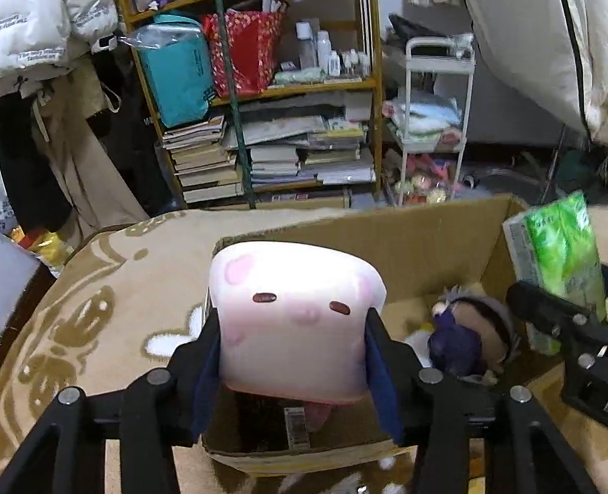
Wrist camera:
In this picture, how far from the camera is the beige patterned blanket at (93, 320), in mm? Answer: Maybe 302 millimetres.
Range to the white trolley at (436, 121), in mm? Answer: It's 749 millimetres away.
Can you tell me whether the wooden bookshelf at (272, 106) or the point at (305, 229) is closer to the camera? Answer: The point at (305, 229), by the look of it.
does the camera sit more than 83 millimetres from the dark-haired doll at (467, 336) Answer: Yes
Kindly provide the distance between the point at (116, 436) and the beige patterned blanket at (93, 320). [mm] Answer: Somewhere around 312 millimetres.
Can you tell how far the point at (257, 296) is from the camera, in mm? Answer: I'd estimate 104 millimetres.
